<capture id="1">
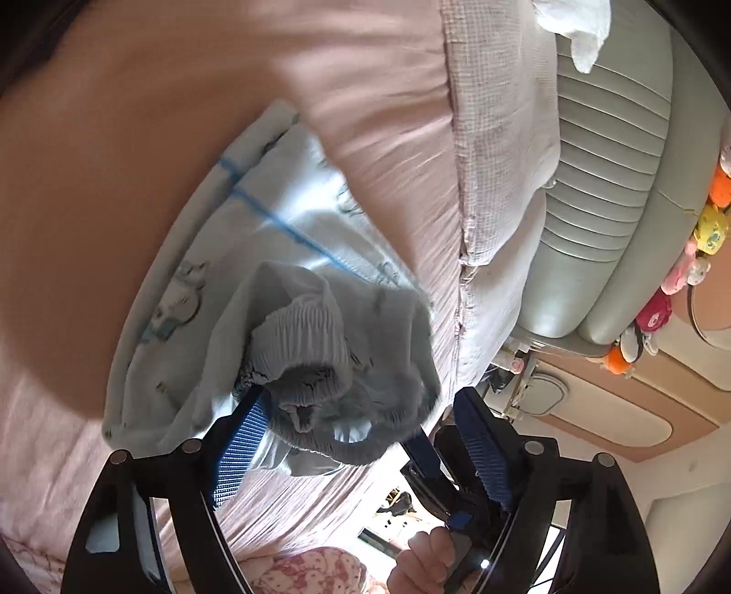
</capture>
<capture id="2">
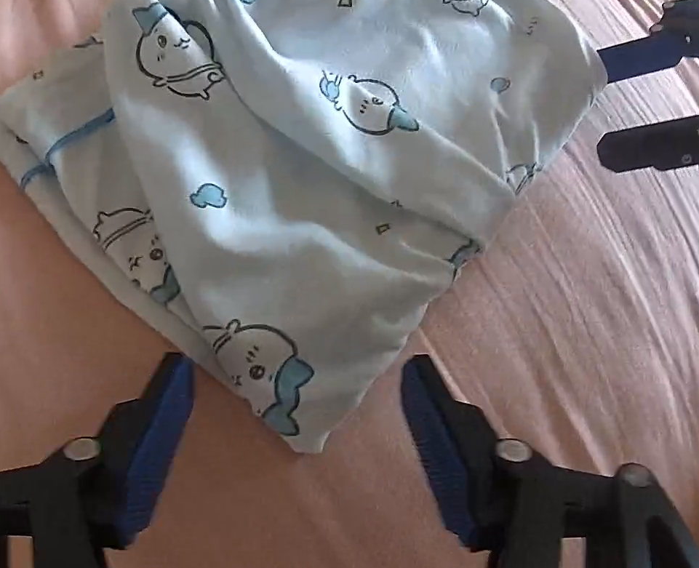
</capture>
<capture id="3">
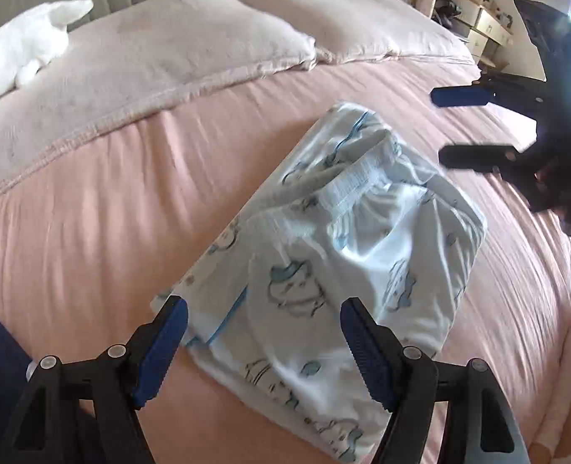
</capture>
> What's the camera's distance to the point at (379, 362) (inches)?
2.8 in.
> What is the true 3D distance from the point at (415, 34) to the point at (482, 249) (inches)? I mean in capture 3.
15.5 in.
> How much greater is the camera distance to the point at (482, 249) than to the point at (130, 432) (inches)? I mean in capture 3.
5.5 in.
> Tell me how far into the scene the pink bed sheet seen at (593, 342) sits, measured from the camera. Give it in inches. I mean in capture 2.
5.7 in.
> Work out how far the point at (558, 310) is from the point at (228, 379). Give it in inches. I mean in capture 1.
37.9 in.
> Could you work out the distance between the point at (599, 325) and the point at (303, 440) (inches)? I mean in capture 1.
42.7 in.
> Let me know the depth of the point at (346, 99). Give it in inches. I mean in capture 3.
9.7 in.
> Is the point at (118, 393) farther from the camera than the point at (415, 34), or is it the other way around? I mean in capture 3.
The point at (415, 34).
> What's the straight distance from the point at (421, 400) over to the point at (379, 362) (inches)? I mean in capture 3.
0.9 in.
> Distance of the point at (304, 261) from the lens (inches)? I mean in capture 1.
5.2 in.
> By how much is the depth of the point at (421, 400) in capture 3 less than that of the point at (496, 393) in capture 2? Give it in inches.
3.4 in.
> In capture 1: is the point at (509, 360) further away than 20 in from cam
Yes.
